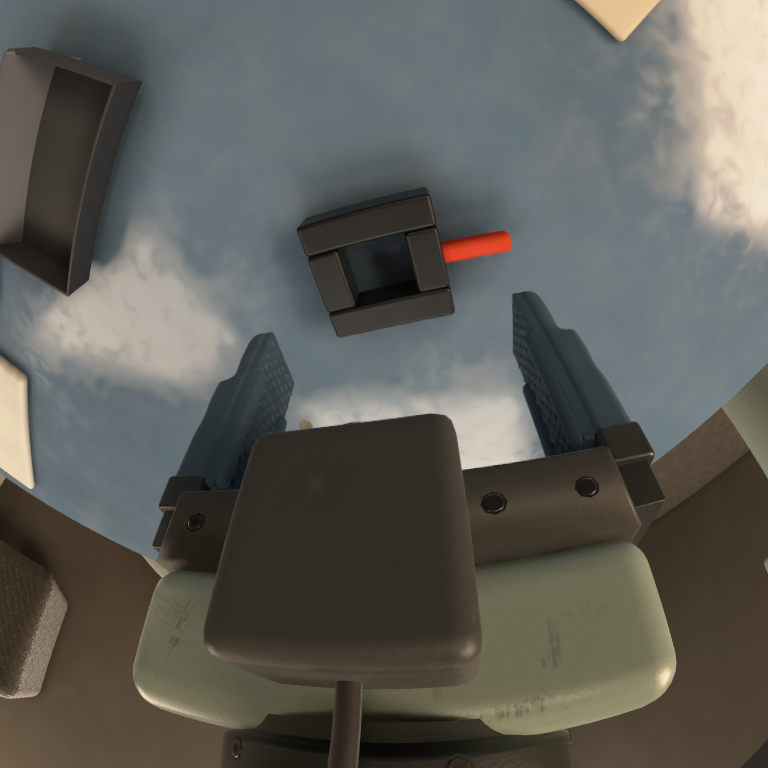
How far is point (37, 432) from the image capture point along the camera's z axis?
441 mm

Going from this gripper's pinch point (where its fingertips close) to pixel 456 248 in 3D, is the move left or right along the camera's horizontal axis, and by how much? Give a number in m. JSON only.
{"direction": "right", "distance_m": 0.044}

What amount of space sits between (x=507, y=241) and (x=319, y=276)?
0.13 meters

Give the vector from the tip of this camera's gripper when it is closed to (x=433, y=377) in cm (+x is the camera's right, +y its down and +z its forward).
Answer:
(3.9, 1.2, 19.2)

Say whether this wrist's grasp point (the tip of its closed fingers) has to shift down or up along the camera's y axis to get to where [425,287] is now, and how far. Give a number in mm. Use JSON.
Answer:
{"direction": "up", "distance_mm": 49}

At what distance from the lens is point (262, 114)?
213 millimetres

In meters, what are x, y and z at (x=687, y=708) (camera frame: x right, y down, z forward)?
(1.472, 1.574, 1.036)

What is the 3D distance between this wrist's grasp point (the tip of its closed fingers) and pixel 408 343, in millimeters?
172

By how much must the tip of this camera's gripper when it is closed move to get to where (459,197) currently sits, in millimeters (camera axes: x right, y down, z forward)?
(48, -111, 92)

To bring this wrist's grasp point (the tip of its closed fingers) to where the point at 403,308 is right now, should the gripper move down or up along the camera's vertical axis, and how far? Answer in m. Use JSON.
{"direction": "up", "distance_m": 0.036}

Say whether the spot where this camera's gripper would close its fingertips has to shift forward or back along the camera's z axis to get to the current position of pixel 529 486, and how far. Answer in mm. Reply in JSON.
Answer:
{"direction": "back", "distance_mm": 90}

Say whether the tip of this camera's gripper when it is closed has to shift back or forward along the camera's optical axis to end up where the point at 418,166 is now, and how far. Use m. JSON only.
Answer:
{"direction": "forward", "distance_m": 0.079}

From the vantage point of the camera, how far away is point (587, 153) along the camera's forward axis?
0.22 metres

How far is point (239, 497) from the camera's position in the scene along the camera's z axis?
0.05 m

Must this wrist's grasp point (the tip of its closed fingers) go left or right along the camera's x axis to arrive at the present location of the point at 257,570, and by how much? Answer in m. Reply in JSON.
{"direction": "left", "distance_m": 0.019}

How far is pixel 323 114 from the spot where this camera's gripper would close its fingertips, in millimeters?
174

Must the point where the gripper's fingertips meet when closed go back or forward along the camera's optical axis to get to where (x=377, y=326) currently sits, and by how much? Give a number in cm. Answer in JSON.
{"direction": "forward", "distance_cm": 12.9}

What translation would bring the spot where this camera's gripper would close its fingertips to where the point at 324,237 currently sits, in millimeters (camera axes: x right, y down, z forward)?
(-43, -78, 87)

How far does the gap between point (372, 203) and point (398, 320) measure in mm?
86

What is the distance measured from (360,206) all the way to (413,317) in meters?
0.09
